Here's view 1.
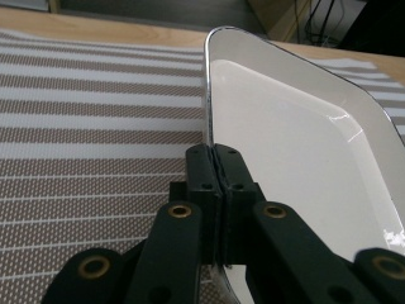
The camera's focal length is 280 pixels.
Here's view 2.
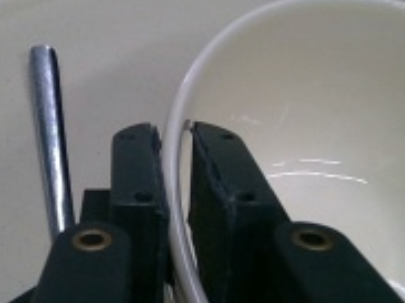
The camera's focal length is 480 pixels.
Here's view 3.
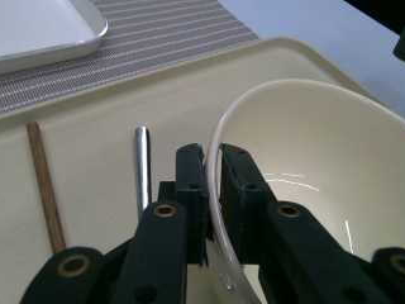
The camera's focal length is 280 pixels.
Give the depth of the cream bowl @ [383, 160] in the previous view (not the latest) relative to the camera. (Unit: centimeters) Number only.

16

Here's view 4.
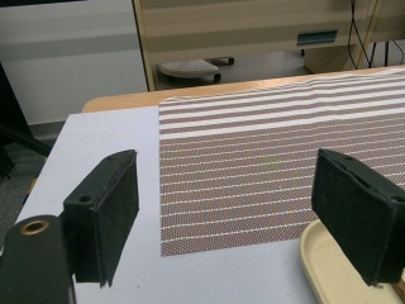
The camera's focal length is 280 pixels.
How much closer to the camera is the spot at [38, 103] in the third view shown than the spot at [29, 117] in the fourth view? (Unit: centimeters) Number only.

126

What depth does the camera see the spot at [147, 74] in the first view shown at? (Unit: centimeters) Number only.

22

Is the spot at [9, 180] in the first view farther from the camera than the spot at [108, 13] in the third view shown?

no

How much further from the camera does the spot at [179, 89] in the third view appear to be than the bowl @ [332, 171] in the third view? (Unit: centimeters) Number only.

8

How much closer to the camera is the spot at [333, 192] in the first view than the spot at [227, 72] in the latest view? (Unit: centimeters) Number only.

186

